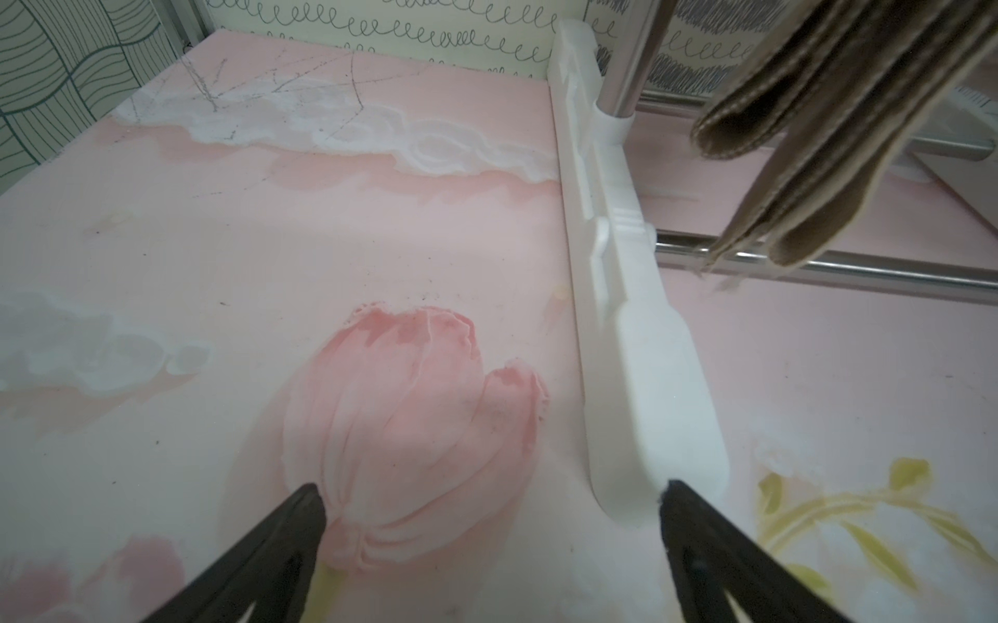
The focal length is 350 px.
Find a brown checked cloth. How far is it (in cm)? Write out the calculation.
Position in the image: (847, 76)
Edges: (752, 53), (889, 163)
Size in pixels = √((889 − 752)² + (163 − 53)²) = 176 px
Actual size ≈ 5.1 cm
Depth = focal length × actual size ÷ size in pixels = 350 × 5.1 ÷ 176 = 10.1 cm
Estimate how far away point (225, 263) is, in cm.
18.6
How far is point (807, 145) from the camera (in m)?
0.109
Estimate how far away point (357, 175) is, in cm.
23.9
